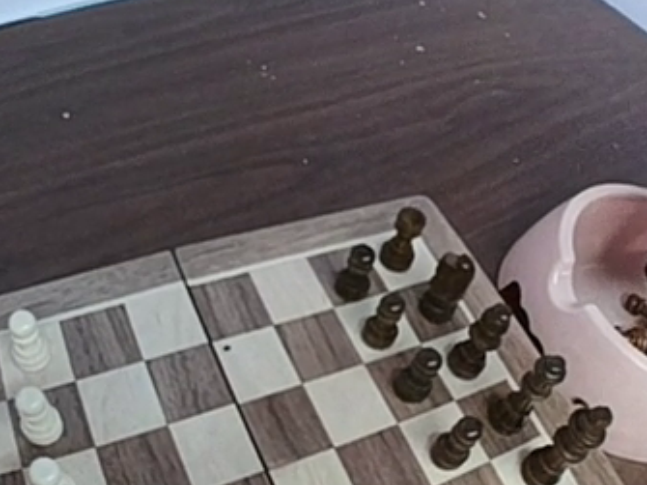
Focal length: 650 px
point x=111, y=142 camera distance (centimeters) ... 37.6
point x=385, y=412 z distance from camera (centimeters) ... 26.1
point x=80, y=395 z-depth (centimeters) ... 24.0
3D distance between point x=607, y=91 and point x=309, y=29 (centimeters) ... 26.5
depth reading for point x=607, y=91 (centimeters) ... 52.9
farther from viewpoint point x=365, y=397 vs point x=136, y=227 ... point x=136, y=227
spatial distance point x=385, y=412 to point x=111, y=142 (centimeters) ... 23.3
